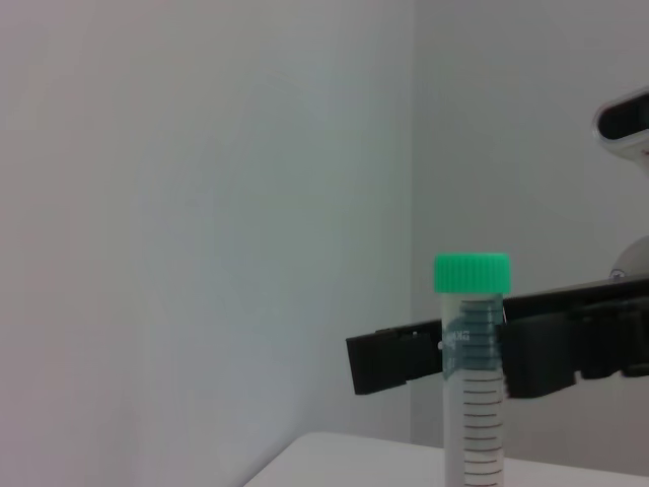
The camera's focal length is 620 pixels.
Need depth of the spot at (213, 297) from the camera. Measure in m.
~0.516 metres
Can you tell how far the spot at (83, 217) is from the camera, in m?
~0.401 metres
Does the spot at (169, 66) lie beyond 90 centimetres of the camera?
no
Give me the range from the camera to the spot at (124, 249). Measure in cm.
~43.1 centimetres
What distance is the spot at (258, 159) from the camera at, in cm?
~57.2 centimetres
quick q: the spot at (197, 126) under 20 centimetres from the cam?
no
